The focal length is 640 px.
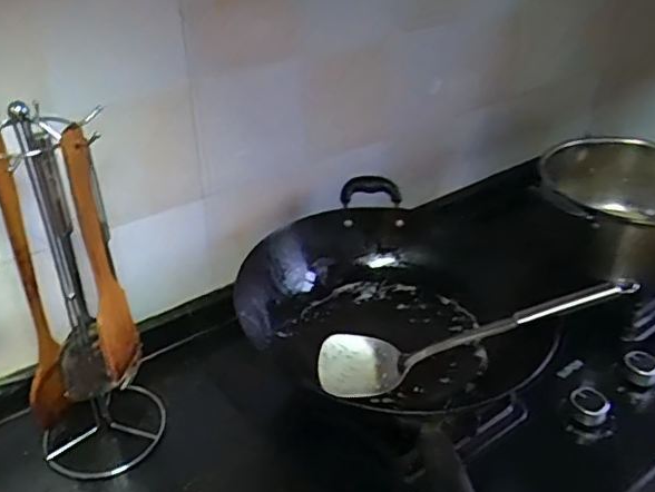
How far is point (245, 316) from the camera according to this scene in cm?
70.5

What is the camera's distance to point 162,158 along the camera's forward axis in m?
0.833

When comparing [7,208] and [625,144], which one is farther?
[625,144]

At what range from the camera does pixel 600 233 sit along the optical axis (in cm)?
78.1

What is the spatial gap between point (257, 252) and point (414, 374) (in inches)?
9.37

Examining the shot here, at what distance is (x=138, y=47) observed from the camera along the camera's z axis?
0.740 metres

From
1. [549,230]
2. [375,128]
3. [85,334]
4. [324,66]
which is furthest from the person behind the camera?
[375,128]

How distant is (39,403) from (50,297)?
0.143m

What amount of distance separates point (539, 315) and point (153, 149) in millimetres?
512

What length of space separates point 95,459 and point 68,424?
0.052 metres

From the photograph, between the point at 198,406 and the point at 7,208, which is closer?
the point at 7,208

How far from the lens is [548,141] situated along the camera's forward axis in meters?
1.227

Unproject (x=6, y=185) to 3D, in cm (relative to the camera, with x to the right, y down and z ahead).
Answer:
(-30.2, -5.7, 59.9)

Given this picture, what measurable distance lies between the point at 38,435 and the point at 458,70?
84.2 centimetres

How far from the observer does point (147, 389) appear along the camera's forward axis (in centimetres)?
80.0

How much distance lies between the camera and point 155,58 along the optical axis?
2.437ft

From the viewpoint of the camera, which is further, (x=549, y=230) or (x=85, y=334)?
(x=549, y=230)

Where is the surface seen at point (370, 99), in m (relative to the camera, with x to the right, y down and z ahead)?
(0.078, -0.268, 1.171)

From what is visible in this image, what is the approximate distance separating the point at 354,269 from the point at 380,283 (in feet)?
0.127

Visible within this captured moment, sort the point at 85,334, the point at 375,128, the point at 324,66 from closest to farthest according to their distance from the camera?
the point at 85,334 → the point at 324,66 → the point at 375,128

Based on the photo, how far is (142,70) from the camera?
75.7 cm

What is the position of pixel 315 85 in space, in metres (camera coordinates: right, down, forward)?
(-0.021, -0.287, 1.143)

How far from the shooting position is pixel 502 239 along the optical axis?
32.40 inches
